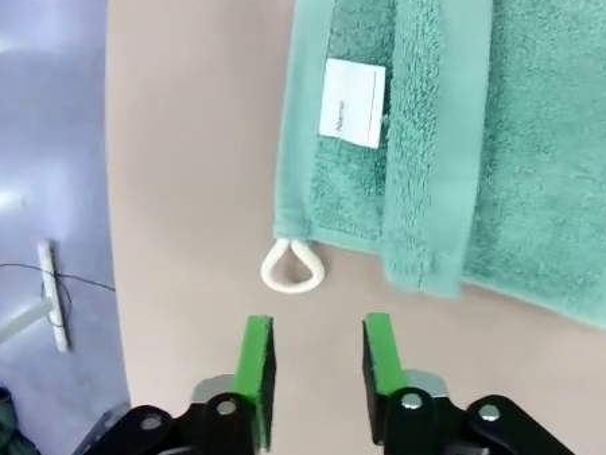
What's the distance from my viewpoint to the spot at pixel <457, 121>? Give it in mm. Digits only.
174
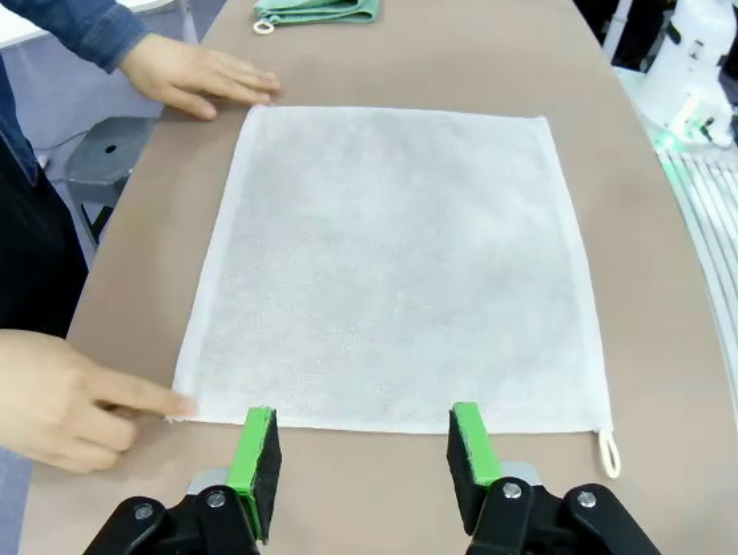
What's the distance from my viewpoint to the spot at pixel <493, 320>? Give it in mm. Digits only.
380
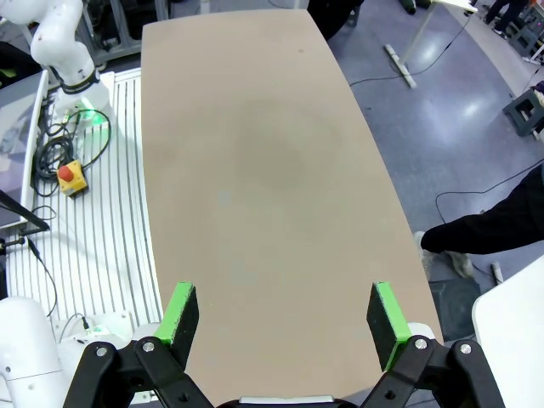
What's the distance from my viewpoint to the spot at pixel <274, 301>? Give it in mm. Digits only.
618
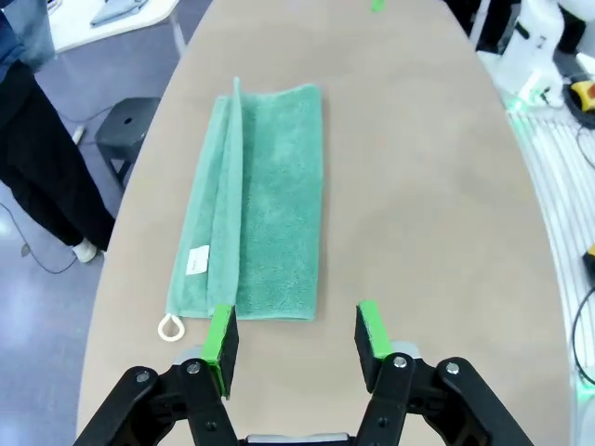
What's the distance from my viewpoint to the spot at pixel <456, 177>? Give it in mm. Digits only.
422
